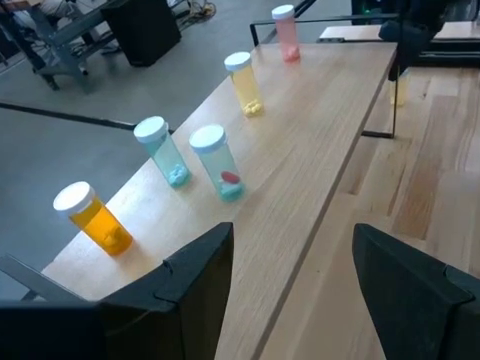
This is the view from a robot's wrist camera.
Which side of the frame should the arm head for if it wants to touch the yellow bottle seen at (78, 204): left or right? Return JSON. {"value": "left"}
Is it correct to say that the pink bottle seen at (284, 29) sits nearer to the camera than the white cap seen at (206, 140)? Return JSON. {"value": "no"}
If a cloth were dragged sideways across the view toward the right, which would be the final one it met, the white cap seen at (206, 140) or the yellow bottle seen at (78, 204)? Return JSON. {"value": "the white cap"}
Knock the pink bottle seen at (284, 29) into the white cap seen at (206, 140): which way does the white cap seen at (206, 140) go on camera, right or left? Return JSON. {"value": "left"}
